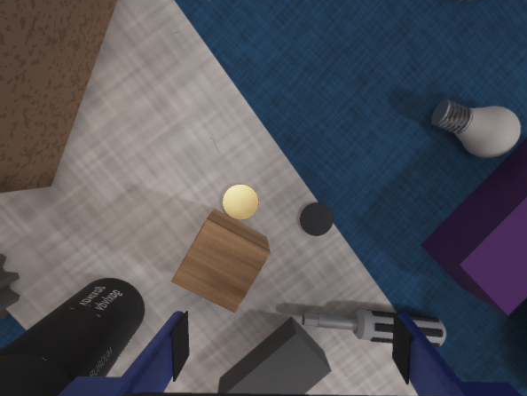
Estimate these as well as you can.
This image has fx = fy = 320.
Tell me how far into the scene the block seen at [509, 225] sits, measured from the camera.
=> Approximately 7.3 inches.
Across and up/down, how far is the bulb seen at [479, 127] from where the TCP is pointing?
=> Right by 4.5 inches and up by 4.2 inches.
Checking alignment with the coin seen at [240, 201]: does the arm go left or right?
=> Left.
Along the viewing direction, how far away is the bottle seen at [68, 346]?
=> Approximately 5.4 inches.
Where does the screwdriver seen at [377, 325] sit, left or right, with respect to the gripper?
=> Right.
